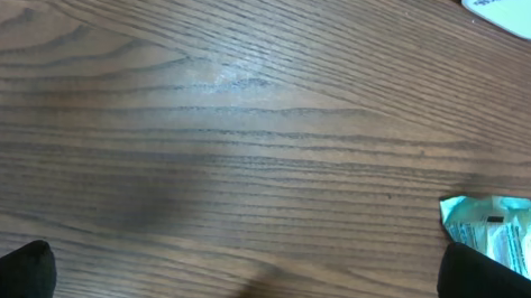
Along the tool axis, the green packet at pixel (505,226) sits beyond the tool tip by 13cm.
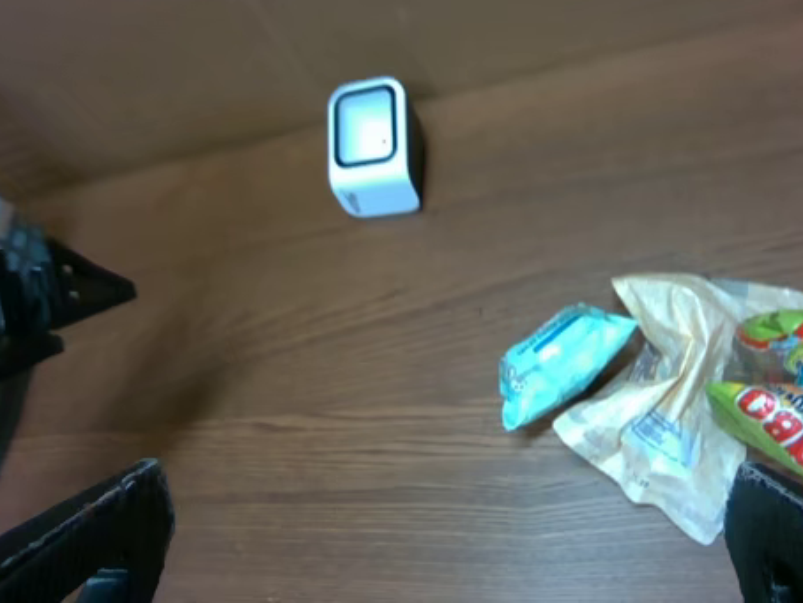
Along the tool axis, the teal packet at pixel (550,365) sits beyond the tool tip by 31cm.
